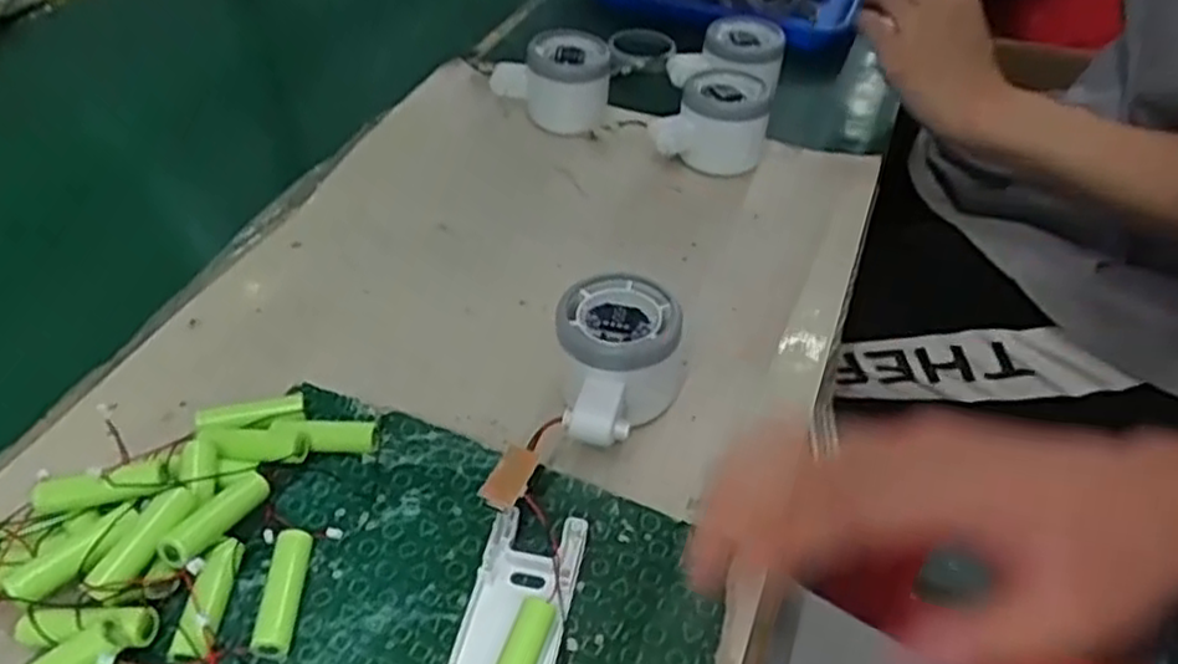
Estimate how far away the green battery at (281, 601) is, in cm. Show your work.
Opposite edges: (298, 529), (266, 656)
Real size: about 5.2 cm
Size in the image = sqrt((298 - 266)^2 + (656 - 529)^2) = 131 px
Focal length: about 840 px
Depth = focal length * real size / size in the image = 840 * 5.2 / 131 = 33.3 cm
